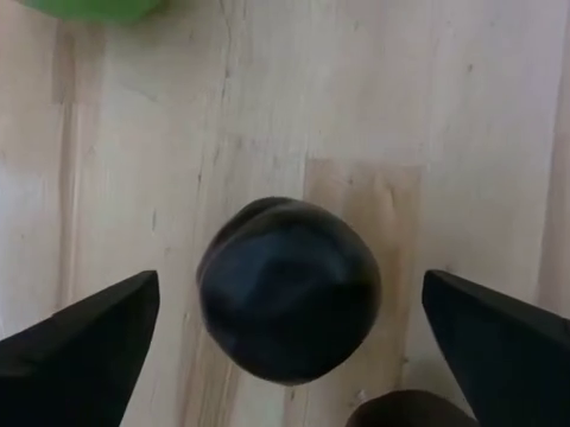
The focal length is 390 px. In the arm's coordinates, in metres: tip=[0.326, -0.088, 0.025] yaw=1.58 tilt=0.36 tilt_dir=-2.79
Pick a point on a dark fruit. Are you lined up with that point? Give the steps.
Dark fruit: at (287, 273)
Where the gripper would land: (294, 283)
Error right in the picture: about -0.002 m
Error up in the picture: about 0.004 m
Picture right, in the arm's axes = (cos(yaw), sin(yaw)) = (cos(1.58), sin(1.58)) = (-0.009, 1.000)
Picture up, in the arm's axes = (-sin(yaw), cos(yaw)) = (-1.000, -0.009)
Move = error right * picture right + error up * picture up = -0.002 * (-0.009, 1.000) + 0.004 * (-1.000, -0.009) = (-0.004, -0.002) m
Target = tip + move = (0.326, -0.088) + (-0.004, -0.002) = (0.322, -0.090) m
Length of the move = sqrt((-0.004)^2 + (-0.002)^2) = 0.004 m
Lined up (within 0.02 m)? 0.004 < 0.02, so yes
